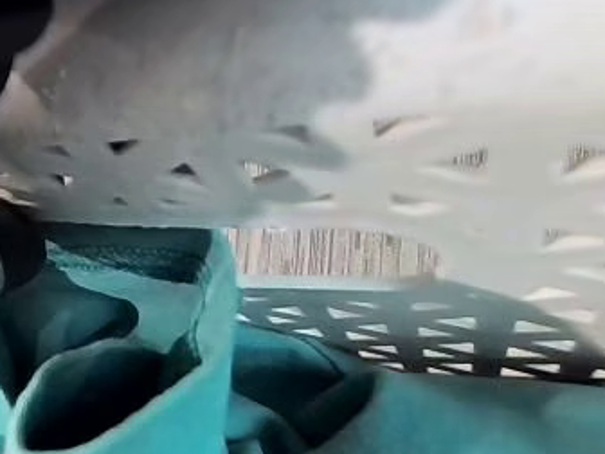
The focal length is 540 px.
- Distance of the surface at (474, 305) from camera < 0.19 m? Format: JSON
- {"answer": true}
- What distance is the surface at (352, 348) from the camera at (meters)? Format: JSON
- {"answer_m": 0.157}
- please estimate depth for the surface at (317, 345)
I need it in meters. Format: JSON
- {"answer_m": 0.155}
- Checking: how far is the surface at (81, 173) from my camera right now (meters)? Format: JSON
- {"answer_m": 0.083}
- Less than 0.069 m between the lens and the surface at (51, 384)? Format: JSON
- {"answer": false}
